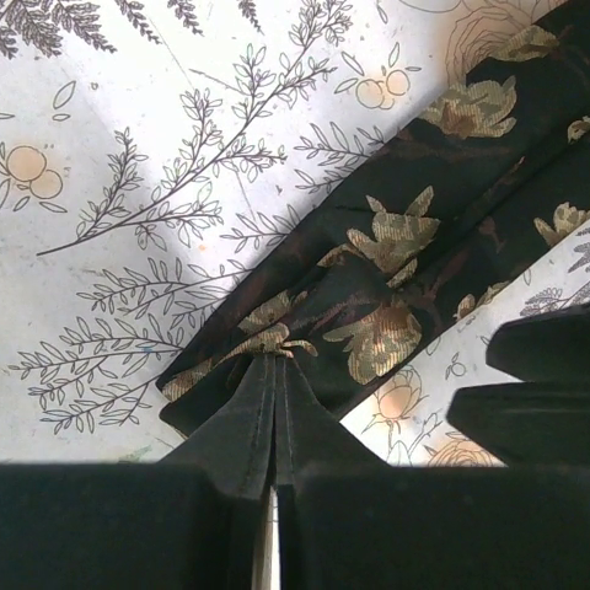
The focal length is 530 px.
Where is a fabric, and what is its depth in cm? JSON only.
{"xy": [419, 239], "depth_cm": 16.1}
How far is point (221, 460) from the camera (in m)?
0.08
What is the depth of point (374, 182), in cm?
15.7
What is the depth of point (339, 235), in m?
0.15
